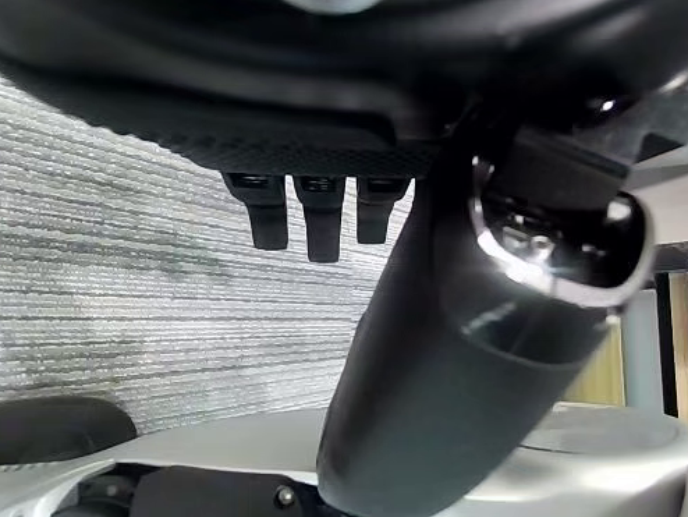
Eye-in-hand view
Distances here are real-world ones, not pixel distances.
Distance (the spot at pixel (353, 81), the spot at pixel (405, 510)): 8.7 cm.
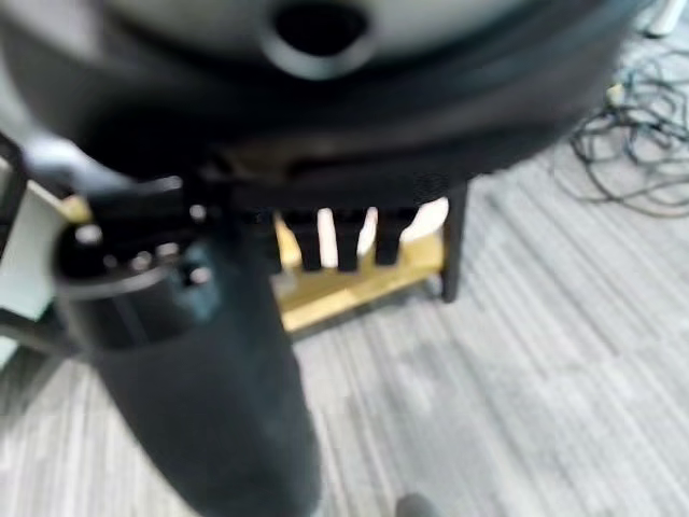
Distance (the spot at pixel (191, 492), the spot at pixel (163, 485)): 68.6 cm.
